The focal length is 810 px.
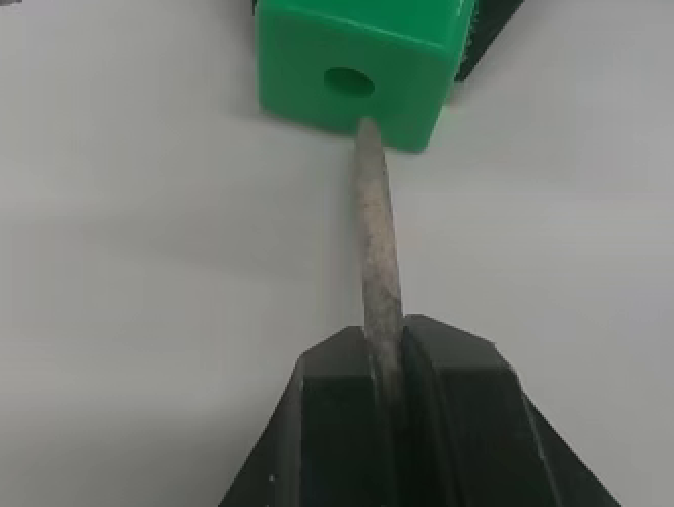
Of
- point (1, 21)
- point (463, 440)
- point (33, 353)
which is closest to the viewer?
point (463, 440)

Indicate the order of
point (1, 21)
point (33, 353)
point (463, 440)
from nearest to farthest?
1. point (463, 440)
2. point (33, 353)
3. point (1, 21)

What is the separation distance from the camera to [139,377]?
11.3cm

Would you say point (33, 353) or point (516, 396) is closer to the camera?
point (516, 396)

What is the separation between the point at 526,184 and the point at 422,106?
0.073ft

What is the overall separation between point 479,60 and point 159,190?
0.054 metres

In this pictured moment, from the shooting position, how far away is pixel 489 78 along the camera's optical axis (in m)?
0.135

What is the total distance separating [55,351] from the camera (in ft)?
0.374

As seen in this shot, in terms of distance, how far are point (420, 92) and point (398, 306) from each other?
0.034m

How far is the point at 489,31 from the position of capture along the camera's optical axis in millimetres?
124

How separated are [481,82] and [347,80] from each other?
0.026 m

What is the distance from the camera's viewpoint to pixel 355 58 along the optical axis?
0.115 m

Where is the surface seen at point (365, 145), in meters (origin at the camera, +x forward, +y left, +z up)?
(0.124, -0.004, 0.017)

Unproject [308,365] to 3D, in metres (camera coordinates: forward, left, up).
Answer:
(0.079, 0.003, -0.011)

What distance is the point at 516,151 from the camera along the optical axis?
0.131 m

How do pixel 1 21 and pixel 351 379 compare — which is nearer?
pixel 351 379

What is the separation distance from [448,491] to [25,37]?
0.373ft

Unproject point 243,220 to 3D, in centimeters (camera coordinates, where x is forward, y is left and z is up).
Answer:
(12.3, 1.4, 0.5)

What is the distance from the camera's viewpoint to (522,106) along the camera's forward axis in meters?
0.134

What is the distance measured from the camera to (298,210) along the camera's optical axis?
0.408 ft

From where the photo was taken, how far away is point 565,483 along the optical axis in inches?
2.64
